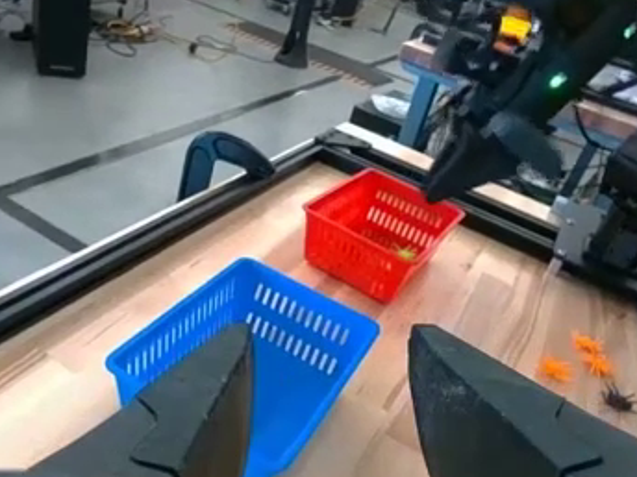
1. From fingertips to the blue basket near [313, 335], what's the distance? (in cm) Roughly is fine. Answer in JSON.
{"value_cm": 32}
